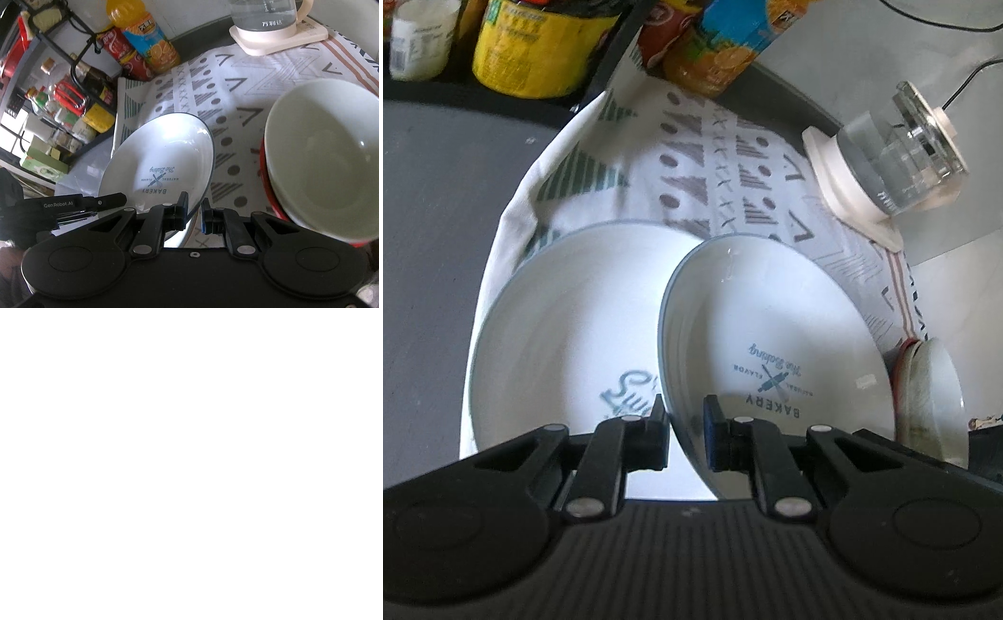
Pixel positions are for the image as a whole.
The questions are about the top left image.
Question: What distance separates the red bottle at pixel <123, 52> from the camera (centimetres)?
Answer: Maybe 35.3 centimetres.

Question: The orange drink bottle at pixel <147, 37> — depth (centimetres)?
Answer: The depth is 31.3 centimetres.

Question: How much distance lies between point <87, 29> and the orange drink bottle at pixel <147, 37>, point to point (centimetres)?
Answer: That's roughly 17.7 centimetres.

